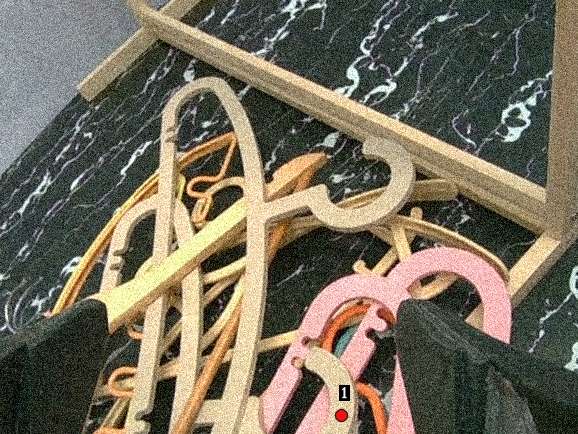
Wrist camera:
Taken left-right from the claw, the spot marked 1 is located 4.4cm to the right.
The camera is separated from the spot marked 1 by 28.8cm.
